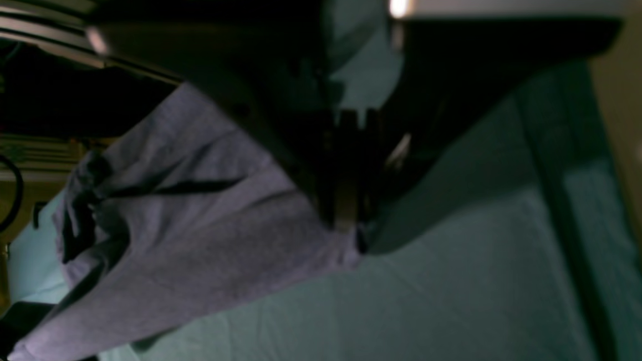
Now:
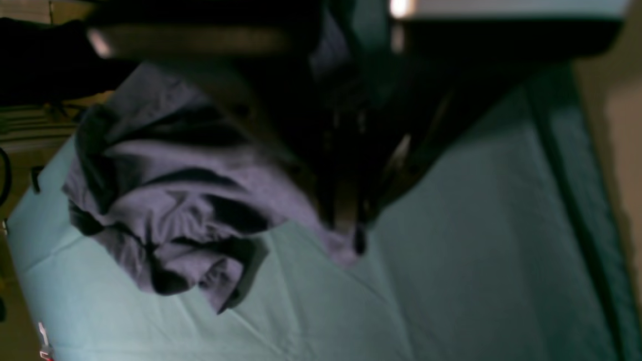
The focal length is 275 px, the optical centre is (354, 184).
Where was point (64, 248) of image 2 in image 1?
[46, 290]
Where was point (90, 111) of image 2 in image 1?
[86, 158]
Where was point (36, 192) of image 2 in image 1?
[35, 227]
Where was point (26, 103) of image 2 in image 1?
[50, 136]
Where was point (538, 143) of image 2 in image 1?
[581, 313]
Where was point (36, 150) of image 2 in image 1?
[53, 183]
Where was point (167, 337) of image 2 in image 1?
out of view
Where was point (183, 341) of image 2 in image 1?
out of view
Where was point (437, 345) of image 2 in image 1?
out of view
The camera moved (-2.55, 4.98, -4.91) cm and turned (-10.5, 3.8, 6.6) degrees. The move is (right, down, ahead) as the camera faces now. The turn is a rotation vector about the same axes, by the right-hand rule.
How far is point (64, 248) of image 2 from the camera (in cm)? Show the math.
Same point in image 1: (46, 290)
Lens distortion: too large to triangulate
Depth ≈ 66.4 cm
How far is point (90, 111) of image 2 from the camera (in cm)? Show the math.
Same point in image 1: (86, 158)
Lens distortion: too large to triangulate
Depth ≈ 44.7 cm
